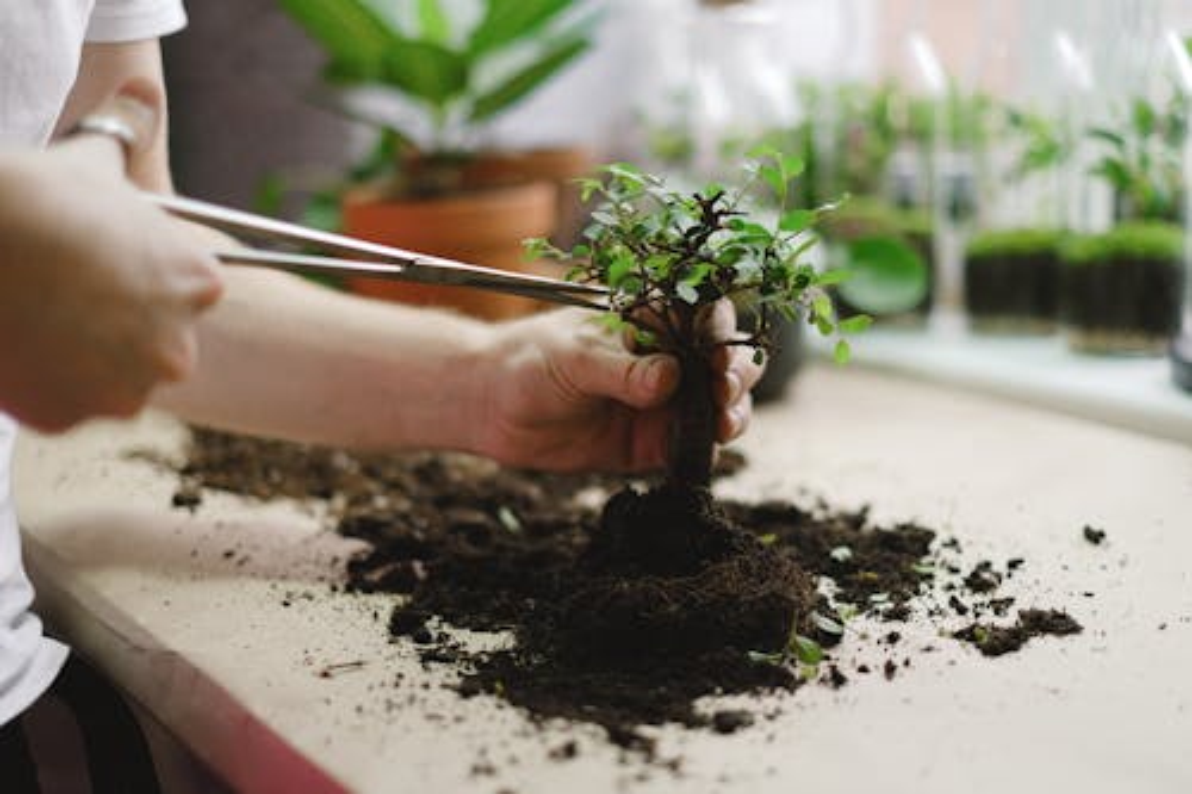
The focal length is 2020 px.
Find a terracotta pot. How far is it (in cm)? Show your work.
Location: (456, 239)
Opposite edges: (344, 230), (549, 232)
Span in pixels = √((549 - 344)² + (232 - 230)²) = 205 px
True span ≈ 14.3 cm
Depth = focal length · true span / span in pixels = 2020 · 14.3 / 205 = 140.9 cm
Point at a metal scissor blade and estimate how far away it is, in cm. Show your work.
Location: (368, 256)
Opposite edges: (144, 194), (606, 304)
Span in pixels = √((606 - 144)² + (304 - 194)²) = 475 px
True span ≈ 22.1 cm
Depth = focal length · true span / span in pixels = 2020 · 22.1 / 475 = 94.0 cm
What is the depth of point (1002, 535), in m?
1.08
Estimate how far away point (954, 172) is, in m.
1.55
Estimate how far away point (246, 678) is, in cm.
91.5
